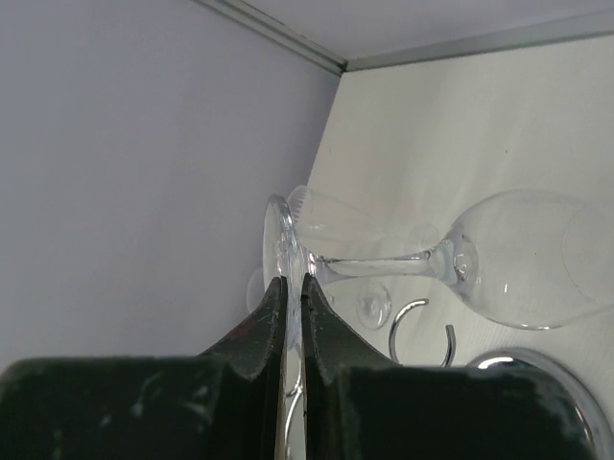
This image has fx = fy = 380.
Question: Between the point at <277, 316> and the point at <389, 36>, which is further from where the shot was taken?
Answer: The point at <389, 36> is more distant.

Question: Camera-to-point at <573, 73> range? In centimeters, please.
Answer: 39.1 cm.

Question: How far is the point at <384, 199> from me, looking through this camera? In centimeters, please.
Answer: I'd estimate 59.3 cm.

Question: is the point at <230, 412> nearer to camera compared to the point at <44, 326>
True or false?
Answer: True

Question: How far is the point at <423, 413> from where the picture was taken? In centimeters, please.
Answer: Roughly 3.1 cm.

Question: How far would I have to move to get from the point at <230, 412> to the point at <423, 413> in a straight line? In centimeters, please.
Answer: ~1.7 cm

